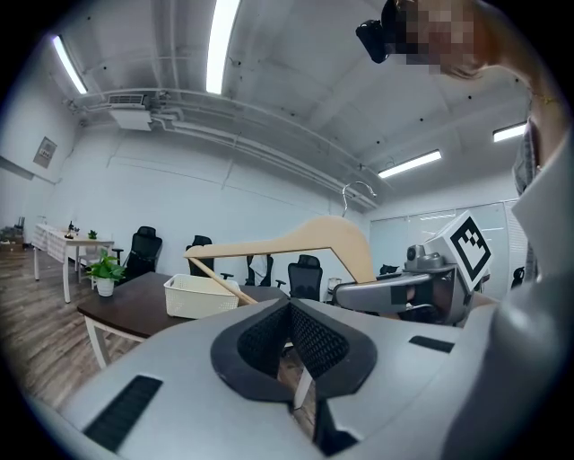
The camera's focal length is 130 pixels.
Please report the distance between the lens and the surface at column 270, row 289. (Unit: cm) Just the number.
123.9
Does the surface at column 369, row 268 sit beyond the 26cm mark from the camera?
No
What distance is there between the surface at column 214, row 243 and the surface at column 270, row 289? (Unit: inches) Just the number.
58.7
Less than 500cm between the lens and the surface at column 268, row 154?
Yes
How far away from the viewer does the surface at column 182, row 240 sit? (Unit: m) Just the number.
1.964
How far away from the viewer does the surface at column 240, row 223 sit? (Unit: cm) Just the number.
240.2
